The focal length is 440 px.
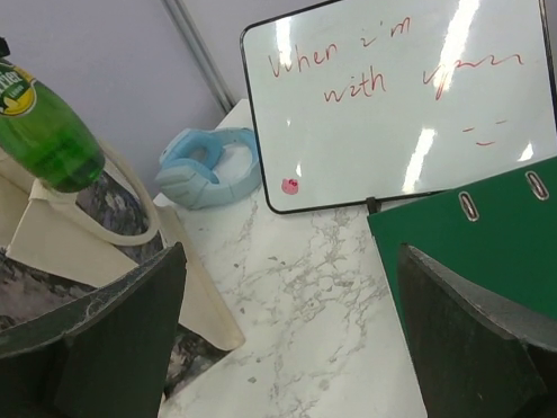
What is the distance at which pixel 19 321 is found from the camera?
45.2 centimetres

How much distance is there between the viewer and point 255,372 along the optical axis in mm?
549

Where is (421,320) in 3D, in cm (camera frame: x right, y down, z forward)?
(3.9, 3.0, 12.0)

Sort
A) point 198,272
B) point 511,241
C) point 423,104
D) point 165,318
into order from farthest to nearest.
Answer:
point 198,272
point 423,104
point 511,241
point 165,318

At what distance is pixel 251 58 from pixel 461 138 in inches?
13.23

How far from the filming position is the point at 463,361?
91mm

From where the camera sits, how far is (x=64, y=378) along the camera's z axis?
0.074 meters

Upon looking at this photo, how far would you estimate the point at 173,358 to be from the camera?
1.911ft

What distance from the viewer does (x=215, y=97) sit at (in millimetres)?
1056

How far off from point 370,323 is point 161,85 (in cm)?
67.3

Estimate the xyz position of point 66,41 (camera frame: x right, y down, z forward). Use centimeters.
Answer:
(-36.9, -29.3, 76.7)

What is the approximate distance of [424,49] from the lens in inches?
22.80

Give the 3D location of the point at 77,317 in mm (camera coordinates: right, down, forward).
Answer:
(-40, 22, 90)

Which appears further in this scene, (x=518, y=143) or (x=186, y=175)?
(x=186, y=175)

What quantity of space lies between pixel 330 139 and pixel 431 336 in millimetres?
556

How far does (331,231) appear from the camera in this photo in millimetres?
658

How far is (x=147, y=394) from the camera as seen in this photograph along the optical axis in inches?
4.48

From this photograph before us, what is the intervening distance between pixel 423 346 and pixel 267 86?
0.604 meters

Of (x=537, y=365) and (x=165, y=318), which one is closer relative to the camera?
(x=537, y=365)

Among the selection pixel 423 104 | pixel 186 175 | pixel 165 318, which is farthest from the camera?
pixel 186 175

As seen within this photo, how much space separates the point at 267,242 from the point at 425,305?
0.582 metres

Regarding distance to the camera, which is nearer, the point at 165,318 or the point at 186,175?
the point at 165,318

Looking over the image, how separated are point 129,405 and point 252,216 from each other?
648mm
